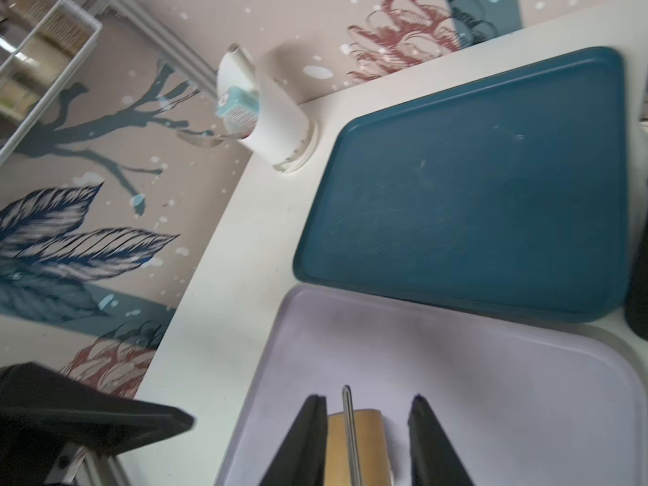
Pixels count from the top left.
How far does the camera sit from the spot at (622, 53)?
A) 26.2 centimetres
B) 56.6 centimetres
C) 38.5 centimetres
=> A) 26.2 centimetres
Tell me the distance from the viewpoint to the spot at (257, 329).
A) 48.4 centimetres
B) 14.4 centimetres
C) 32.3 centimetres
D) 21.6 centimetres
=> A) 48.4 centimetres
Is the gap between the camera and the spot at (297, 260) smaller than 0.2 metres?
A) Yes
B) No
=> B) No
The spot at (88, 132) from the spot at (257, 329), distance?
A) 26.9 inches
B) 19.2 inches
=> B) 19.2 inches
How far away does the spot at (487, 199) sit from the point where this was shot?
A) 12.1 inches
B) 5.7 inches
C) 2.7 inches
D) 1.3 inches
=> A) 12.1 inches
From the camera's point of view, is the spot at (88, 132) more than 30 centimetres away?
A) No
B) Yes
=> B) Yes
